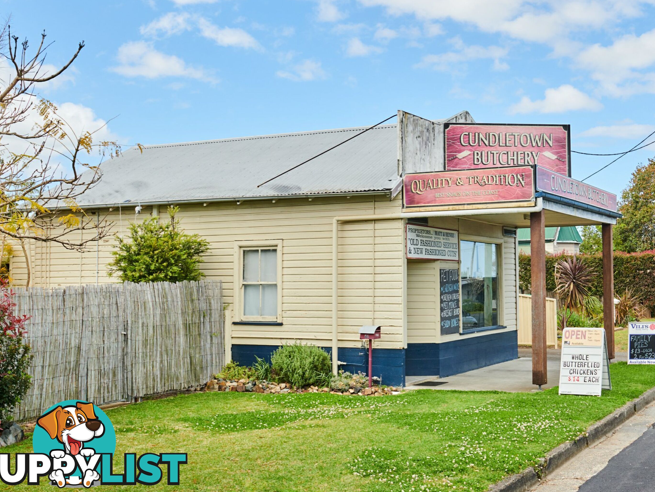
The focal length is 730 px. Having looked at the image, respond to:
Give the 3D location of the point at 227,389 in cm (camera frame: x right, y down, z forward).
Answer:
(-187, 269, 1368)

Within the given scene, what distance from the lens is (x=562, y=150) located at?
15.3 meters

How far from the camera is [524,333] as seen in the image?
21026 mm

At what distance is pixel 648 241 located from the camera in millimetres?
42757

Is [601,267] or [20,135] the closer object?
[20,135]

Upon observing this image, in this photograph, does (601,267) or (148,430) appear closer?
(148,430)

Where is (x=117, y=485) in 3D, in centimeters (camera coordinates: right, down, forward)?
(-194, 221, 674)

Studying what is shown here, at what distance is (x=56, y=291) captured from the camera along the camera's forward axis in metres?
10.8

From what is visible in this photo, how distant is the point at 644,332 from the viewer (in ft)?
50.1

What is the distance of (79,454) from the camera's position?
6.35m

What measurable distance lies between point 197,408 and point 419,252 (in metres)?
5.05

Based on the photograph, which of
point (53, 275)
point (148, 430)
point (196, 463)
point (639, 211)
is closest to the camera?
point (196, 463)

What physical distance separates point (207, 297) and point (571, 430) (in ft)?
25.1

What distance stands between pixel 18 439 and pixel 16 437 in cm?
4

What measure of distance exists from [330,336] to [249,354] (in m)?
1.87

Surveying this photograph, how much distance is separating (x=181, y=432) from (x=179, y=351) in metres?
3.90

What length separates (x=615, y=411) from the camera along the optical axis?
1027cm

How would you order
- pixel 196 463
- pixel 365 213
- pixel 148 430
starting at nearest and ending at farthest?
1. pixel 196 463
2. pixel 148 430
3. pixel 365 213

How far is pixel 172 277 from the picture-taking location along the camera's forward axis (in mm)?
13672

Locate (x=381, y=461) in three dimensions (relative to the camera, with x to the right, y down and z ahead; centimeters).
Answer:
(56, 219, 739)

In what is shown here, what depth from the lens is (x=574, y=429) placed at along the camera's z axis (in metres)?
8.92

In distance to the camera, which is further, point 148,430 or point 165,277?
point 165,277

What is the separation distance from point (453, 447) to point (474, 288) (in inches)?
338
